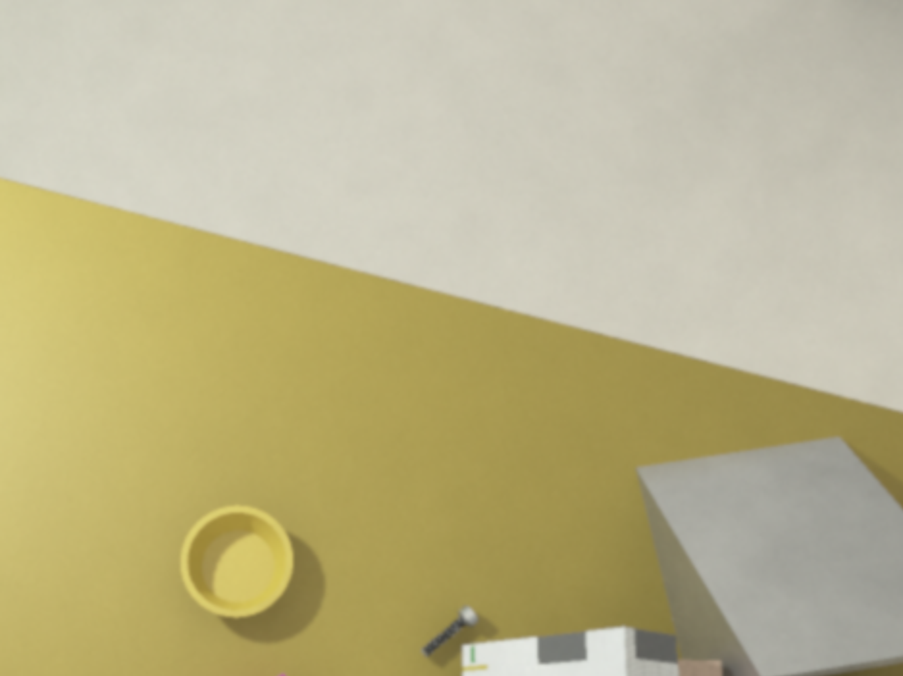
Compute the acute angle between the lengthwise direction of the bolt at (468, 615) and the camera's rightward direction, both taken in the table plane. About 41°.
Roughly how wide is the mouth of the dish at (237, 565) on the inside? About 6.8 centimeters.
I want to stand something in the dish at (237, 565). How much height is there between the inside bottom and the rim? About 2.1 centimeters.
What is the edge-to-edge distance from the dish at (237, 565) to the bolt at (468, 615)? About 10.3 centimeters.
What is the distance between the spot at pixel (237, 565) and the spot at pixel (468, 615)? About 16.6 centimeters.
